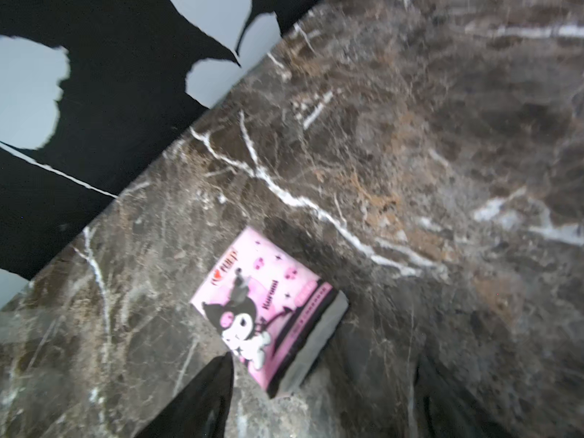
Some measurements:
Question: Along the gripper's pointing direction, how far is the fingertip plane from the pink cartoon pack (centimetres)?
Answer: 2.6 centimeters

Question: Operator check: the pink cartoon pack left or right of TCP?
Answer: left

